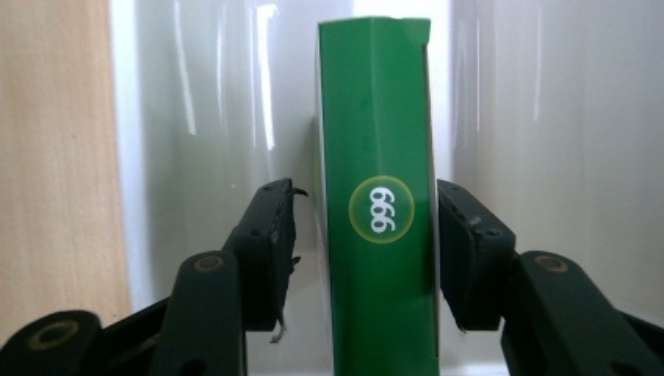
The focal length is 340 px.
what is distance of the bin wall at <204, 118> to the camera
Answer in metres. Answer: 0.217 m
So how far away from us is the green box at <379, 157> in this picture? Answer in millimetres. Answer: 79 mm
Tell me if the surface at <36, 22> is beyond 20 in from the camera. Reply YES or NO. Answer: NO
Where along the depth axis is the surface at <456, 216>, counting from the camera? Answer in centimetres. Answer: 8.3 cm
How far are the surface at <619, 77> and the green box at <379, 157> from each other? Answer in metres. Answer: 0.237 m
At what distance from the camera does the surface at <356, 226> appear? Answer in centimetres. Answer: 8.1 cm
